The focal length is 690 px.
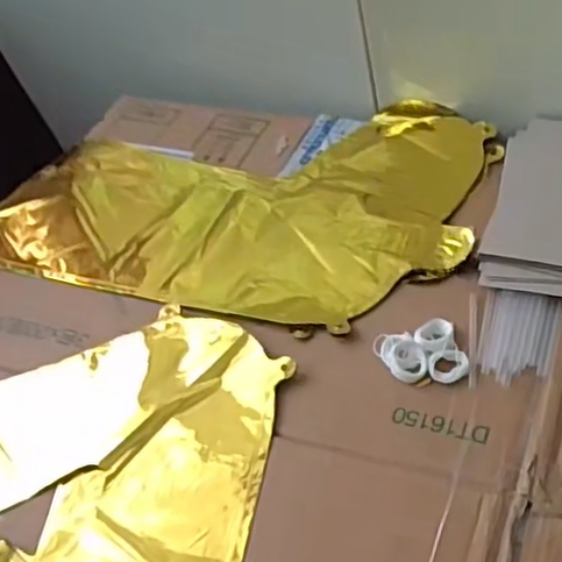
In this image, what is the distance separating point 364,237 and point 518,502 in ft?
0.803

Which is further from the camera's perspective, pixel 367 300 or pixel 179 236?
pixel 179 236

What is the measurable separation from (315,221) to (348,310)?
100 mm

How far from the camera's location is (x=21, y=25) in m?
0.948

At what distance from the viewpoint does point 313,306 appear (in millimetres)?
511

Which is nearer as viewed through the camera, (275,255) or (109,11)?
(275,255)

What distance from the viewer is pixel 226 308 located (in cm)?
53.3

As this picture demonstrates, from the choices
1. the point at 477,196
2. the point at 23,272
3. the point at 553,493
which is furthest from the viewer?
the point at 23,272

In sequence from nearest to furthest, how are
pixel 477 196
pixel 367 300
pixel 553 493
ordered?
pixel 553 493 → pixel 367 300 → pixel 477 196

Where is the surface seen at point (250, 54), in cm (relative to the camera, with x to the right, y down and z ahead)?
(-3.3, -32.7, 110.8)

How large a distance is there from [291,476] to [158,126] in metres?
0.418

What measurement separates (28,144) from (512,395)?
2.477ft

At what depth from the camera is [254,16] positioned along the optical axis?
109.6cm

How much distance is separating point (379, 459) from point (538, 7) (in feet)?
1.717

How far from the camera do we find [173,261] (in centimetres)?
58.1

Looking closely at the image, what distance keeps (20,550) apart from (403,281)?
0.996 ft

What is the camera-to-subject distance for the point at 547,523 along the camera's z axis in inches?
14.36

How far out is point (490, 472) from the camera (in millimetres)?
392

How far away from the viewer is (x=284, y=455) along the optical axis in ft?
1.429

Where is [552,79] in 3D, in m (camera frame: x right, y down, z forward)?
(0.281, -0.207, 0.707)

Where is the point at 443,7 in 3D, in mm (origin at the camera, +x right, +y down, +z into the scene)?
(168, -272, 720)

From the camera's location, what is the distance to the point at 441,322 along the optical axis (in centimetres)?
46.7

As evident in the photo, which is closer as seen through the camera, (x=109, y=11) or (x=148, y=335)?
(x=148, y=335)
